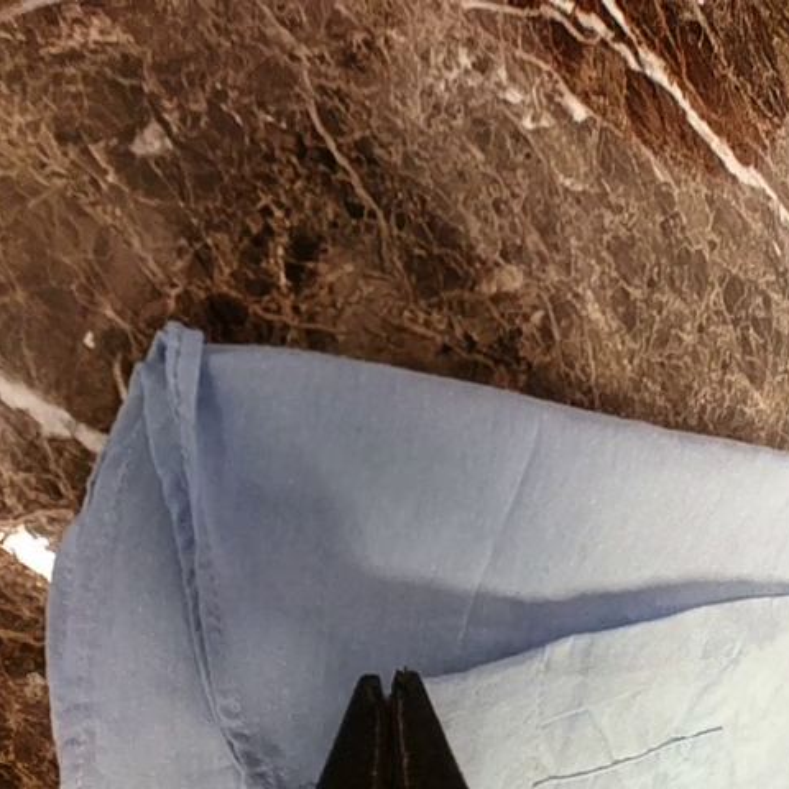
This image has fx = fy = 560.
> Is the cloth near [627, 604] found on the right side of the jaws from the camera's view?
Yes.
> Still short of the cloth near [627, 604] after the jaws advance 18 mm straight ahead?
Yes.
